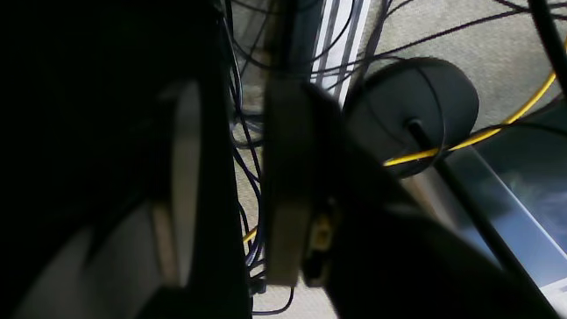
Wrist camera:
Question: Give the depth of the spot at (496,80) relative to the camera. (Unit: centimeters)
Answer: 79.3 centimeters.

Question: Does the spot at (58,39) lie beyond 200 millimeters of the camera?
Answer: Yes.

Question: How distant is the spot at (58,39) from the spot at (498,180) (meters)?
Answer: 0.701 meters.

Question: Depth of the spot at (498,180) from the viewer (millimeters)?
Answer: 822 millimeters.

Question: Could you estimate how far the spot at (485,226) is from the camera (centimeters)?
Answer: 64.8 centimeters.

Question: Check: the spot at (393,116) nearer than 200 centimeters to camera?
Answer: Yes.

